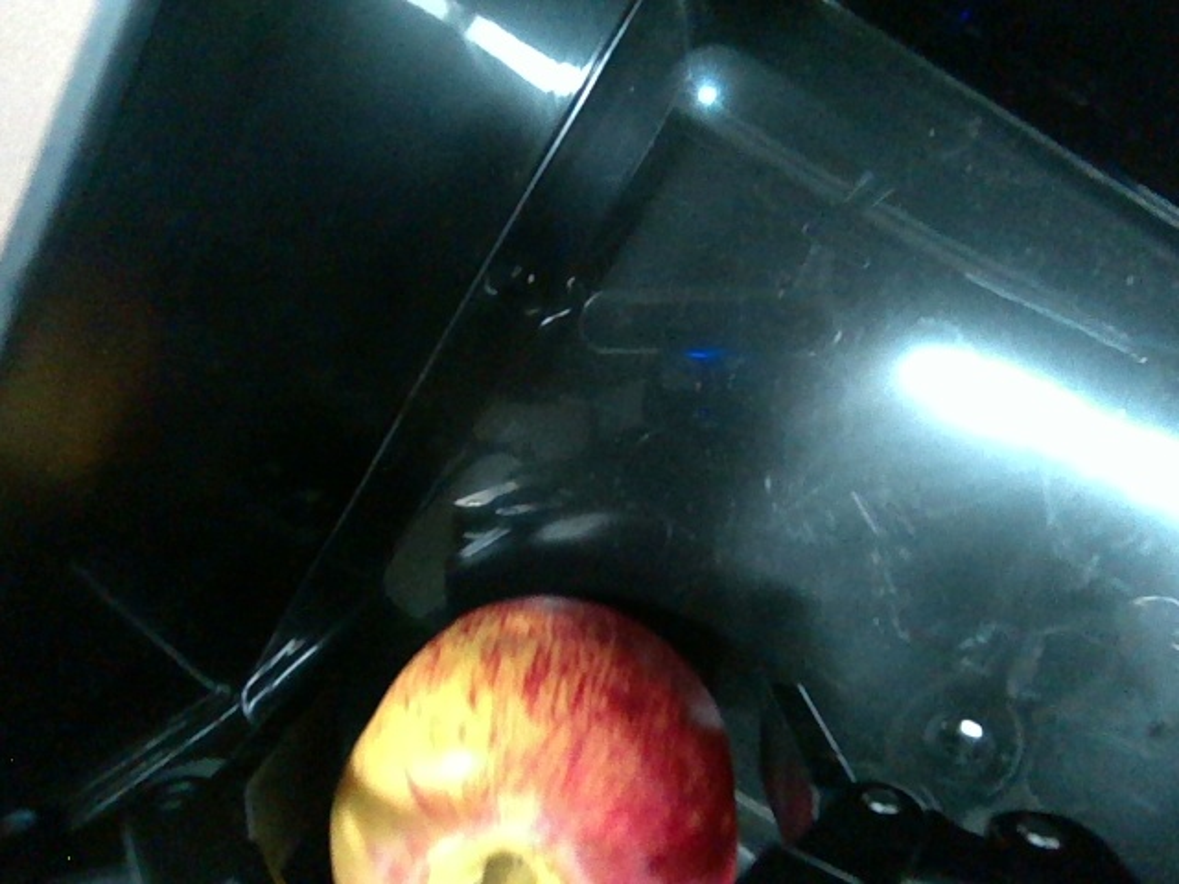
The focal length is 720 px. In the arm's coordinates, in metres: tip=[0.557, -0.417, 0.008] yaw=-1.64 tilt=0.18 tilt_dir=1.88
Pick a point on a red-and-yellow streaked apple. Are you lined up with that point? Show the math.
Red-and-yellow streaked apple: at (535, 756)
Spot straight below the gripper: (560, 697)
Gap right in the image ≈ 0.010 m, ignoring height (the point only appears left of the landing spot because of the viewpoint)
Gap up in the image ≈ 0.024 m, ignoring height (the point only appears below the landing spot because of the viewpoint)
Image right, in the arm's axes = (cos(yaw), sin(yaw)) = (cos(-1.64), sin(-1.64)) = (-0.069, -0.998)
Image up, in the arm's axes = (-sin(yaw), cos(yaw)) = (0.998, -0.069)
Move = gap right × image right + gap up × image up = 0.010 × (-0.069, -0.998) + 0.024 × (0.998, -0.069) = (0.023, -0.012) m
New position = tip + move = (0.557, -0.417) + (0.023, -0.012) = (0.580, -0.429) m
Distance to move = √(0.023² + (-0.012)²) = 0.026 m
Lined up (within 0.02 m)? 0.026 ≥ 0.02, so no
